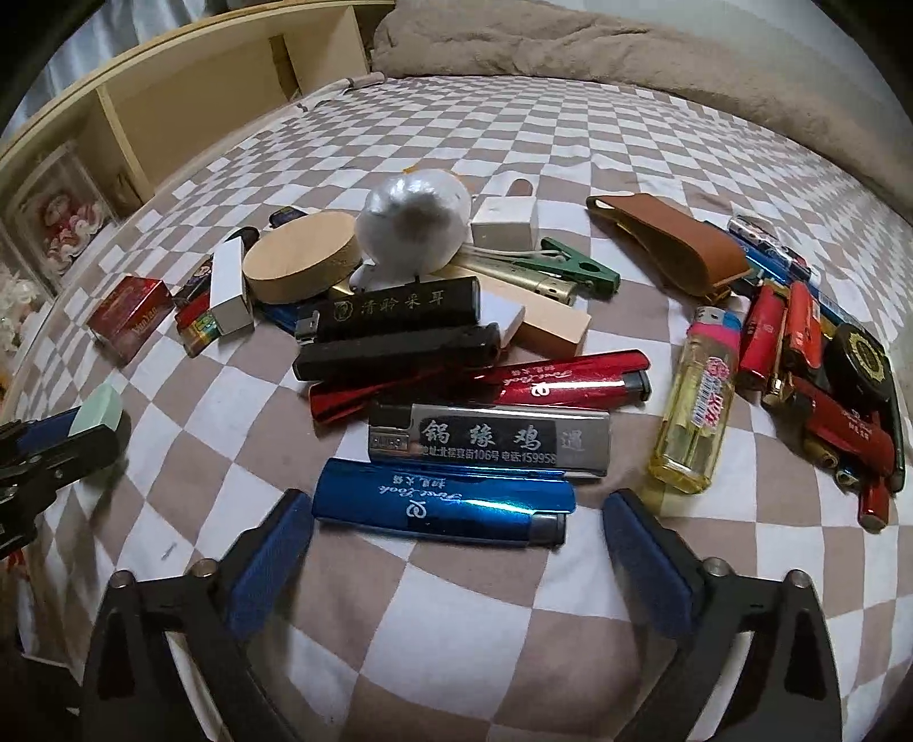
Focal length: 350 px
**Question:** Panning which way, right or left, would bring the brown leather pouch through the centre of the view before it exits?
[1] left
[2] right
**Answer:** 2

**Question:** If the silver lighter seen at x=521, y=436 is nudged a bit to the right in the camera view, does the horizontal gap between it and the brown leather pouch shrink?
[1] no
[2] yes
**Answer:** 2

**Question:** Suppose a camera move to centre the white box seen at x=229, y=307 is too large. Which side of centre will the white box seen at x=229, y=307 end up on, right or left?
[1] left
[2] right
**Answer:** 2

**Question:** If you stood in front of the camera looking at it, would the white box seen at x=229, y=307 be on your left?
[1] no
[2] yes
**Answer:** 1

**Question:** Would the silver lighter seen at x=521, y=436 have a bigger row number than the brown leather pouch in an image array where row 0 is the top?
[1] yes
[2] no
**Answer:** 1

